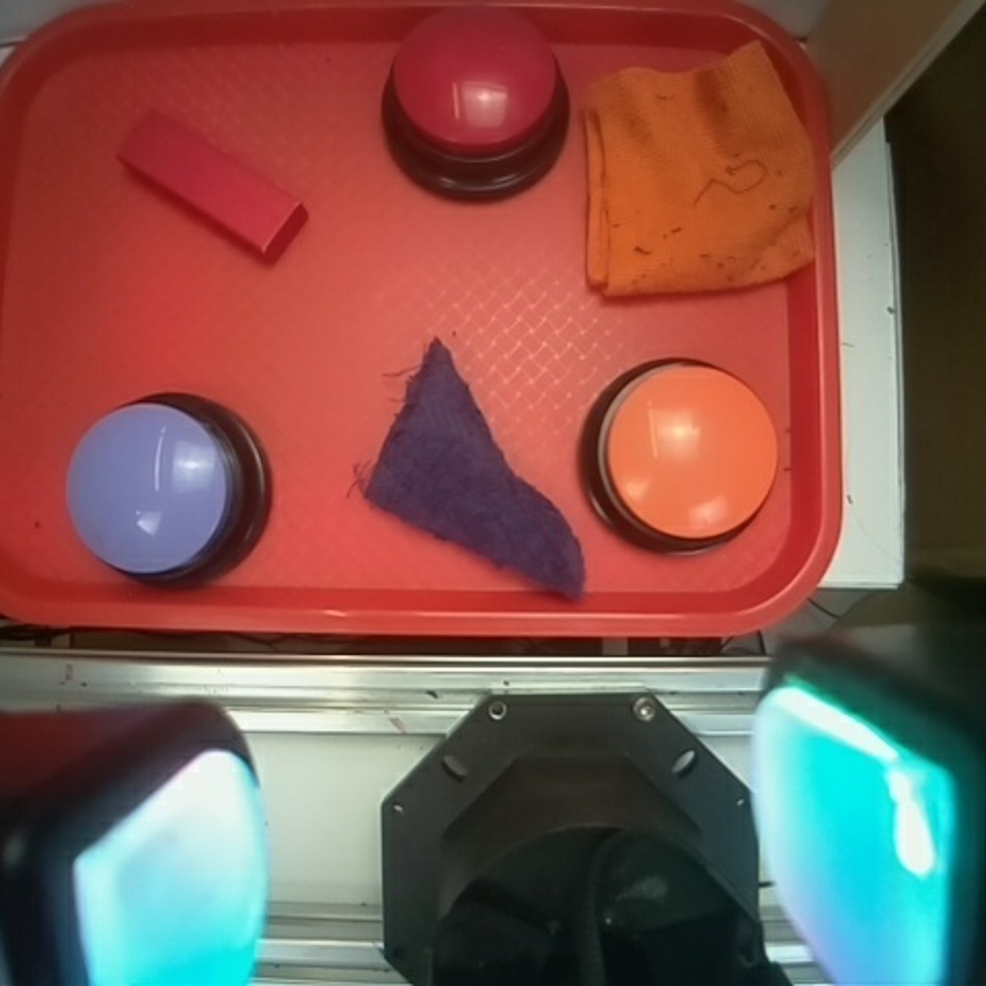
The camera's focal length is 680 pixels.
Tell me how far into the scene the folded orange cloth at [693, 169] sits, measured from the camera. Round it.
29 cm
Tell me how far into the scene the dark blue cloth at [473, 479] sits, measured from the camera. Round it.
28 cm
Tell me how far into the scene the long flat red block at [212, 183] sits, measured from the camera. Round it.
29 cm
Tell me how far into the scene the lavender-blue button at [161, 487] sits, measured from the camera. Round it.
26 cm
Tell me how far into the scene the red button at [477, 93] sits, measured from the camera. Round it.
27 cm
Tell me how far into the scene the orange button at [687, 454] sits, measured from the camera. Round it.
27 cm
